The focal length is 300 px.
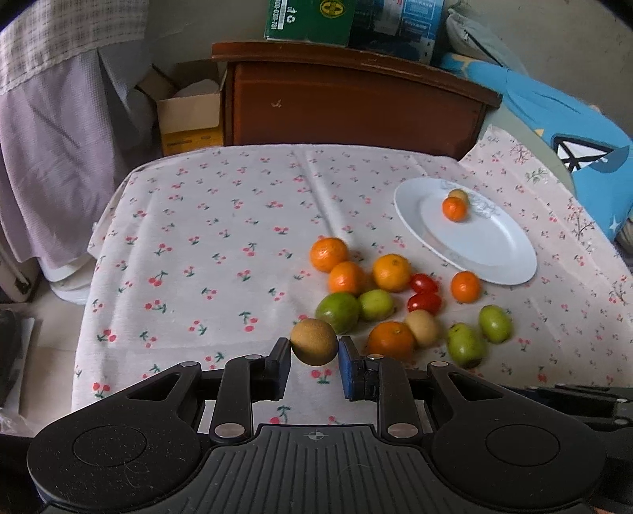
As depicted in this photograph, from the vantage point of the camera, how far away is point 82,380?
0.146 metres

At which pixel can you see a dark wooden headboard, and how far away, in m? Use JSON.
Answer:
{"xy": [348, 106], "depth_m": 0.395}

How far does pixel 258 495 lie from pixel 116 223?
31.5 centimetres

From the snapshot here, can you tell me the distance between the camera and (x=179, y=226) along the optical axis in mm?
268

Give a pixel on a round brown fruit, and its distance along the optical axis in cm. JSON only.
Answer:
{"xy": [314, 342], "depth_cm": 14.3}

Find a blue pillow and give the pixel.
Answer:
(573,134)

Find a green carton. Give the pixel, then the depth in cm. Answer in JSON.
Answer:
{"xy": [309, 19], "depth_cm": 27.9}

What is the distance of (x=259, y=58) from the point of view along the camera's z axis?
306 millimetres

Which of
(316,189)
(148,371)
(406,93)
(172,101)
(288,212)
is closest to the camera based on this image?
(148,371)

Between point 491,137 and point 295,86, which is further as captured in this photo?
point 491,137

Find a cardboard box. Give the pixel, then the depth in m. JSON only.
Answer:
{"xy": [190, 118], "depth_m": 0.454}

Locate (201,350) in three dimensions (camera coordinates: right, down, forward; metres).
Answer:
(-0.079, 0.052, 0.185)

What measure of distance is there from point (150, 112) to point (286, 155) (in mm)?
297

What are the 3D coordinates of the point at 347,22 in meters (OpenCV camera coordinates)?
(0.040, -0.335, 0.285)

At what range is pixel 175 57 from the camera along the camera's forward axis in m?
0.552

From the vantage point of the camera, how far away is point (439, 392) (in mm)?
79

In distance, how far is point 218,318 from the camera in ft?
0.673

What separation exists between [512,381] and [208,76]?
86.7cm

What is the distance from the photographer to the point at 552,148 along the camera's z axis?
31.1 centimetres

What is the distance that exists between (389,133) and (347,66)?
0.142 m

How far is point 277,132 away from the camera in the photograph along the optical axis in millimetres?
406
